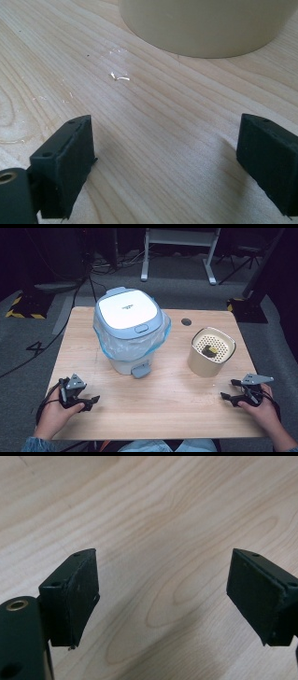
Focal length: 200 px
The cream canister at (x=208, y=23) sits 11 cm from the camera.
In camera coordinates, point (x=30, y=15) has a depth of 16 cm.
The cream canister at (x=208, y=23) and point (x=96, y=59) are 7 cm apart.
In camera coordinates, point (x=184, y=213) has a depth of 9 cm.
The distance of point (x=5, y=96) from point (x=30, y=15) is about 8 cm.
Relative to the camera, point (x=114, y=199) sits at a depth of 9 cm.
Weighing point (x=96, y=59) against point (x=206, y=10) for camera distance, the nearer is point (x=206, y=10).
